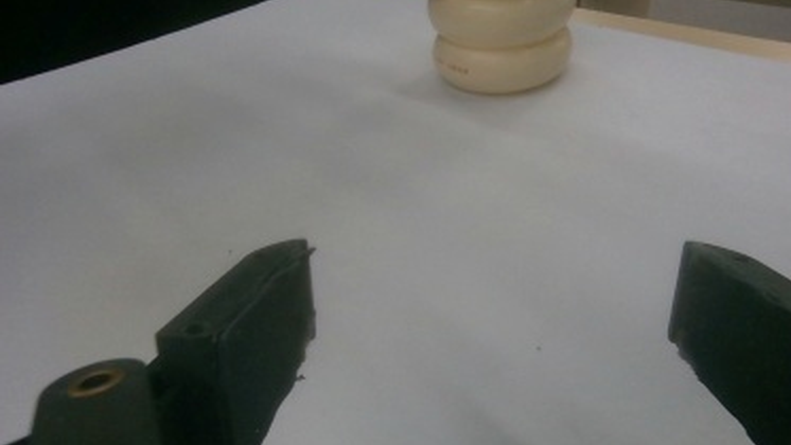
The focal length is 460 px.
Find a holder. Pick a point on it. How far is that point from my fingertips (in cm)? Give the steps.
Where the fingertips would meet: pixel (485, 259), depth ≈ 11.2 cm
Holder: pixel (505, 37), depth ≈ 30.0 cm
Ahead = object depth − fingertip depth = 30.0 − 11.2 = 18.8 cm
Right of the fingertips ≈ 2.8 cm
Down from the fingertips ≈ -13.4 cm
Straight-line distance = √(ahead² + right² + down²) = √(18.8² + 2.8² + (-13.4)²) = 23.3 cm
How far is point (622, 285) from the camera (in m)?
0.196
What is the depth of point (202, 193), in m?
0.275
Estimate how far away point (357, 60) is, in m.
0.405
